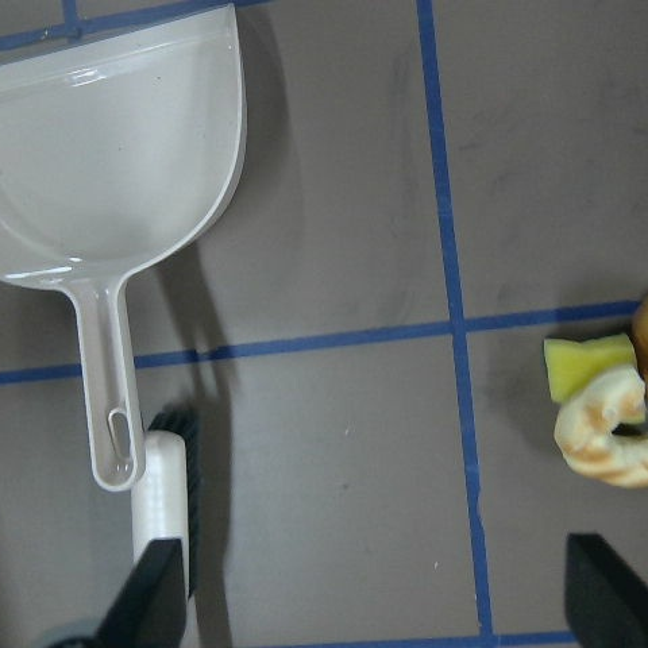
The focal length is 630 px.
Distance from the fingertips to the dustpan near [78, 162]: 383 millimetres.
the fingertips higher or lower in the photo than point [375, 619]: Higher.
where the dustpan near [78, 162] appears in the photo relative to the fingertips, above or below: Above.
